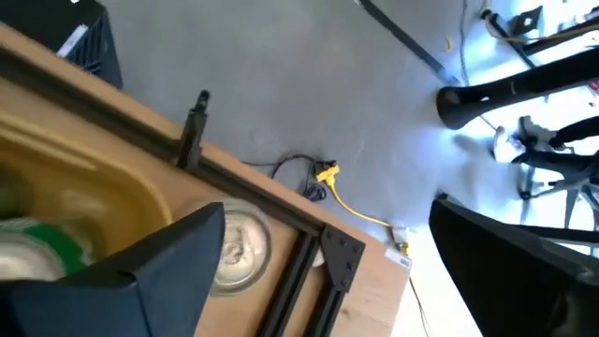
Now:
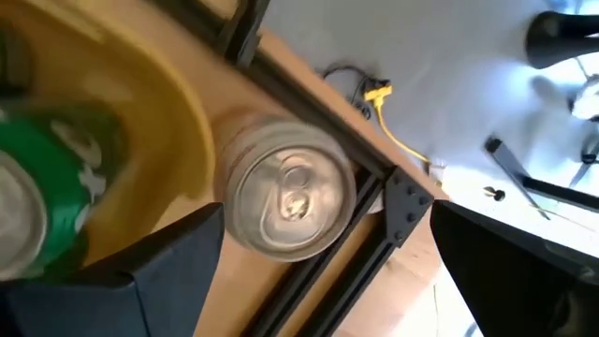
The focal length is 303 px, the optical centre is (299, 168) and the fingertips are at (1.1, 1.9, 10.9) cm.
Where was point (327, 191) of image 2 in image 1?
[253, 241]
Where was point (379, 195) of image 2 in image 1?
[318, 250]
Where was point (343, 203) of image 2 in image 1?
[268, 250]
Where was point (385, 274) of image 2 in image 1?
[345, 322]
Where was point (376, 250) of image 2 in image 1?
[328, 299]
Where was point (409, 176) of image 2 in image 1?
[338, 229]
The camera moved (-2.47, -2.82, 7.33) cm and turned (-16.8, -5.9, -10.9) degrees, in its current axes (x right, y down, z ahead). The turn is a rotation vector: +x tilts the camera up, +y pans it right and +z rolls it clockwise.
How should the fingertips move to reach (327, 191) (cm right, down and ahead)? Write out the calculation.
Match in image 1: (253, 241)
Lens distortion: small
With the camera's turn undone = (253, 241) rotated by (16.8, 5.9, 10.9) degrees = (281, 144)
Shift in y = 144 - 191 = -47 px
Pixels from centre = 144 - 168 = -24 px
Depth = (focal length · move down - pixels from centre · move ahead) / shift = (303 · (-2.82) - (-24) · 7.33) / (-47) = (-854.46 - (-175.92)) / (-47) = -678.54 / (-47) = 14.4 cm
Right of the camera = (x - centre x) · depth / focal length = (327 - 299) · 14.4 / 303 = 1.3 cm
Down from the camera = (y - centre y) · depth / focal length = (191 - 168) · 14.4 / 303 = 1.1 cm
From the fingertips = (right, down, depth) - fingertips = (1.3, 1.1, 14.4) - (1.1, 1.9, 10.9) = (0.2, -0.8, 3.5) cm
Would the fingertips close on that exact spot? no
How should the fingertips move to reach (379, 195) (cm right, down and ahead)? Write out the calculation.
Match in image 1: (318, 250)
Lens distortion: small
With the camera's turn undone = (318, 250) rotated by (16.8, 5.9, 10.9) degrees = (341, 165)
Shift in x = 341 - 379 = -38 px
Pixels from centre = 341 - 299 = 42 px
Depth = (focal length · move right - pixels from centre · move ahead) / shift = (303 · (-2.47) - 42 · 7.33) / (-38) = (-748.41 - 307.86) / (-38) = -1056.27 / (-38) = 27.8 cm
Right of the camera = (x - centre x) · depth / focal length = (379 - 299) · 27.8 / 303 = 7.3 cm
Down from the camera = (y - centre y) · depth / focal length = (195 - 168) · 27.8 / 303 = 2.5 cm
From the fingertips = (right, down, depth) - fingertips = (7.3, 2.5, 27.8) - (1.1, 1.9, 10.9) = (6.2, 0.6, 16.9) cm
Would the fingertips close on that exact spot? no
